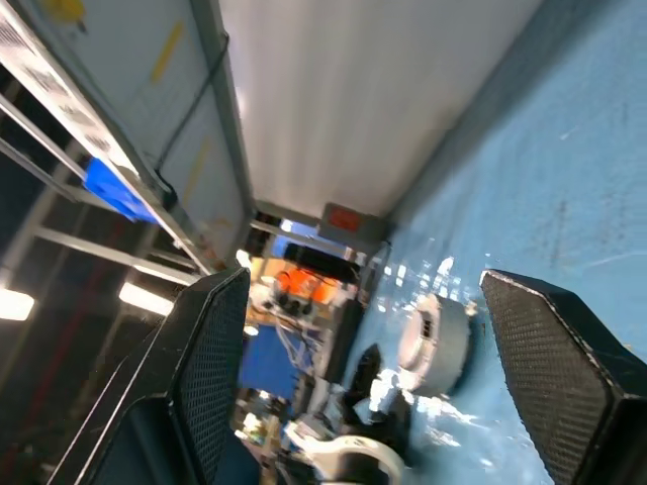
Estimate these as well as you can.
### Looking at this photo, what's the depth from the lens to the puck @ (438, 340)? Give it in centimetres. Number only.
33.1

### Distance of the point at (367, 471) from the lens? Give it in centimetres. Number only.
33.9

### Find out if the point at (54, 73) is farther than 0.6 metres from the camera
Nope

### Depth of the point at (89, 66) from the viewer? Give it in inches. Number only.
13.5

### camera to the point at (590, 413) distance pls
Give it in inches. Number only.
2.5

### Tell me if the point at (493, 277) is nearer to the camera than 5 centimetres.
Nope

